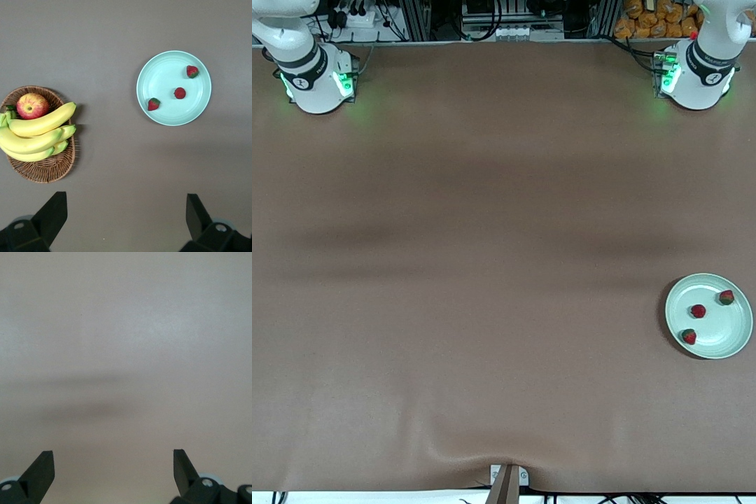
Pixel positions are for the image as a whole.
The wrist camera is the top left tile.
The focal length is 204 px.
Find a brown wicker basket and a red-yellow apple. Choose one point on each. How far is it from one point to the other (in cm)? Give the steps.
Brown wicker basket: pixel (44, 170), depth ≈ 60.5 cm
Red-yellow apple: pixel (32, 105), depth ≈ 51.4 cm
Difference in the image plane ≈ 18.3 cm
Depth difference = 60.5 - 51.4 = 9.1 cm
Distance = √(difference in the image plane² + depth difference²) = √(18.3² + 9.1²) = 20.4 cm
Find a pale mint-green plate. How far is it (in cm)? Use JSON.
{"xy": [163, 79], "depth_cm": 55.7}
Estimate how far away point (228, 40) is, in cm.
54.0
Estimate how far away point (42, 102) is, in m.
0.525
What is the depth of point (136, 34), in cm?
54.5
